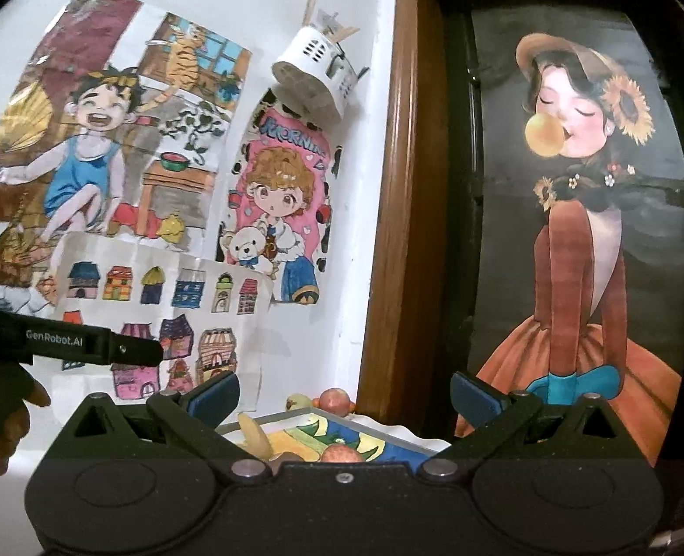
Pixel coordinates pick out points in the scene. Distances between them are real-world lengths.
The straight-line distance between the spot at (424, 90) and the spot at (159, 433) is 88.3 centimeters.
The spot at (109, 125) has a depth from the camera of 32.9 centimeters.
The 3D distance between the spot at (161, 454) and the spot at (353, 206) comes to 72.7 centimeters.
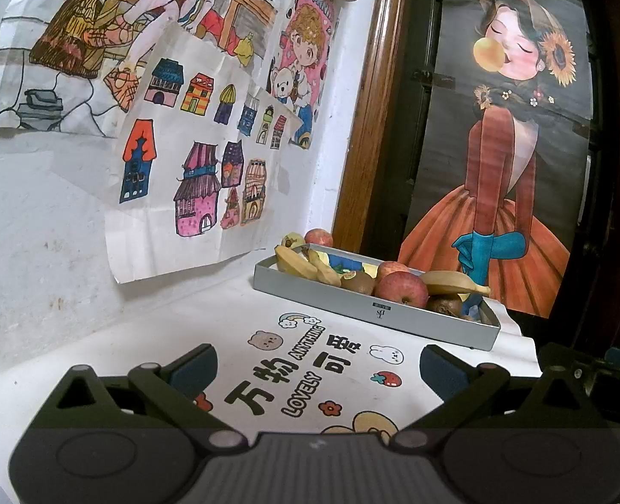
The straight-line distance between the spot at (342, 131) and the spot at (526, 254) is 69.2 centimeters.
The spot at (186, 194) has a depth from the camera of 33.7 centimeters.
The 3D distance between the spot at (404, 225) and the spot at (562, 95) comes to 76.2 centimeters.
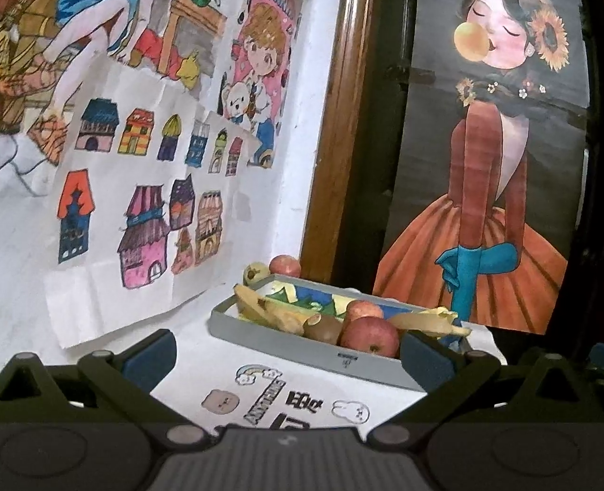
The straight-line distance between the spot at (58, 249) and the spot at (70, 221) is 2.7 centimeters.
The spot at (208, 107) has a depth from the camera of 42.4 centimeters.
The 3D distance between the spot at (282, 278) and the spot at (549, 434) comes to 63.0 centimeters.
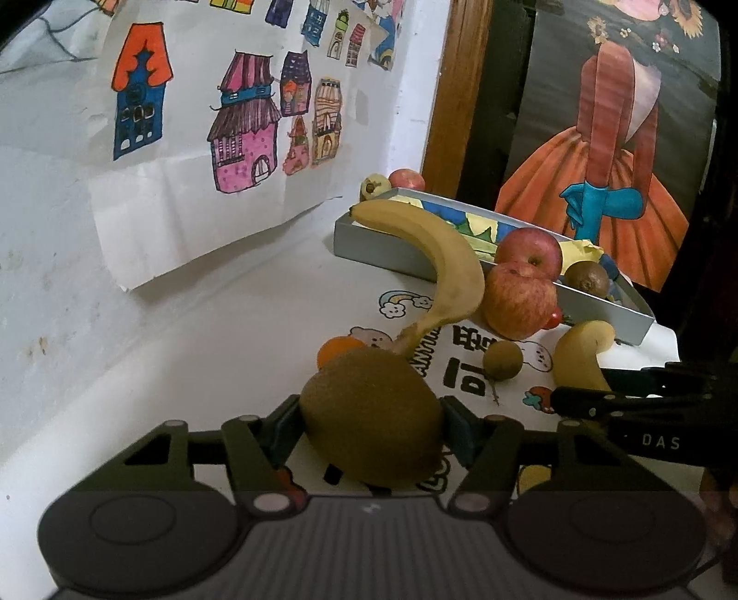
The straight-line distance between the spot at (356, 83) and the spot at (580, 534) is 47.4 centimeters.
The spot at (580, 534) has a depth from the camera of 4.3 centimeters.
The 3D distance between the spot at (515, 141) and the spot at (626, 119) comes to 32.9 centimeters.
